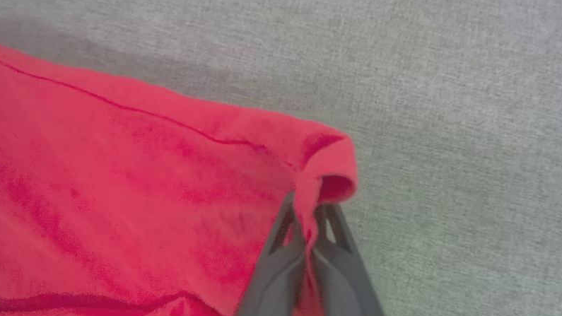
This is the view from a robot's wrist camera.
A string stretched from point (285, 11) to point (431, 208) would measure 0.122 m.
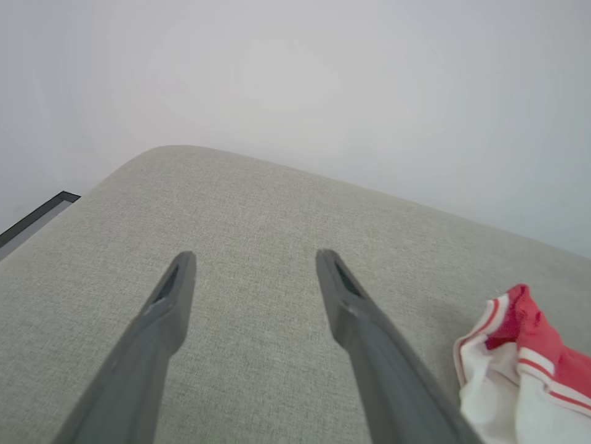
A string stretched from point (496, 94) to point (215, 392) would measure 0.606 m.
